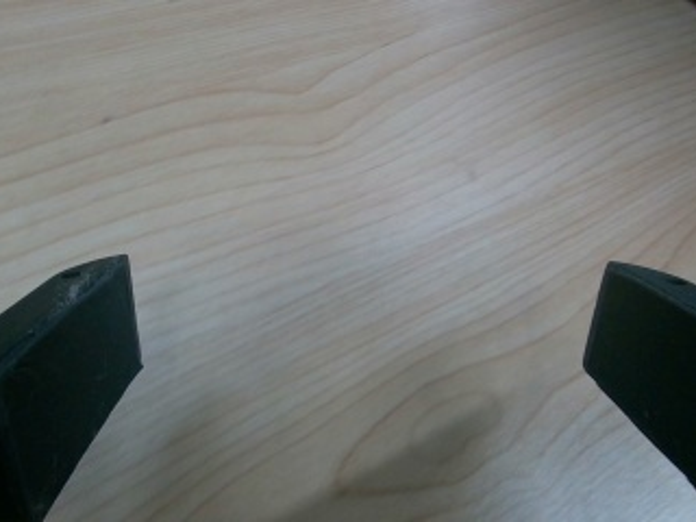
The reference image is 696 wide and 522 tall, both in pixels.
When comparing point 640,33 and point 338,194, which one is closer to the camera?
point 338,194

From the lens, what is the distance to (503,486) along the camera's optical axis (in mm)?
111

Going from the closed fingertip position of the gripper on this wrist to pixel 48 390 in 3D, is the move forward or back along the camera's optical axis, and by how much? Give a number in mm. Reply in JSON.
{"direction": "back", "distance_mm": 53}

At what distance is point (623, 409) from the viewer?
8.4cm

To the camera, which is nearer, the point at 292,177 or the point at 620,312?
the point at 620,312

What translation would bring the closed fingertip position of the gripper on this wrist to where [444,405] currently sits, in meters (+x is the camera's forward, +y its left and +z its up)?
(0.005, -0.022, -0.028)

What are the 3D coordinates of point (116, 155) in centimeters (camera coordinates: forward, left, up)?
(14.7, 7.4, 3.4)

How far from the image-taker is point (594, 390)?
0.12 m

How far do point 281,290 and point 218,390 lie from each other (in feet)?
0.10

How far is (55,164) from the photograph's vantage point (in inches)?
5.62

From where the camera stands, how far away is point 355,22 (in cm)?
19.1

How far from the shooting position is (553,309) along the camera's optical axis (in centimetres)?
13.5

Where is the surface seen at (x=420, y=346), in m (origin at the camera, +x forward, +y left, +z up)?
(0.126, -0.019, -0.023)

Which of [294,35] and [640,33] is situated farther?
[640,33]

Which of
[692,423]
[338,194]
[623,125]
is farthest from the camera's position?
[623,125]

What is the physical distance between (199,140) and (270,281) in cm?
5.8

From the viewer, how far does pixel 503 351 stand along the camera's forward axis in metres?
0.13

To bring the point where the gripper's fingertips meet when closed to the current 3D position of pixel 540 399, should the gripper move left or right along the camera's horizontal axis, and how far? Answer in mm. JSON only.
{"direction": "right", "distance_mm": 46}

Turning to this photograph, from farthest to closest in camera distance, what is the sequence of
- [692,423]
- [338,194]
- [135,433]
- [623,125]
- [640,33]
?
[640,33] > [623,125] > [338,194] > [135,433] > [692,423]

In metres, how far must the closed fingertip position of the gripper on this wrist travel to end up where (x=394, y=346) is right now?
0.02

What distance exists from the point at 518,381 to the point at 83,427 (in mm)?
101

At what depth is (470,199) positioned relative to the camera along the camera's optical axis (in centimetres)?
15.2

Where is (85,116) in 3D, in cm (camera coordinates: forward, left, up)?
(15.4, 8.9, 4.9)

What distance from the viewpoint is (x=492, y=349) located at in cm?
12.8

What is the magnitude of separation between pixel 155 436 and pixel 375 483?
0.05 m

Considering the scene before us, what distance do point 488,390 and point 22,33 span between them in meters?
0.20

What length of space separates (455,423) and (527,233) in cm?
6.3
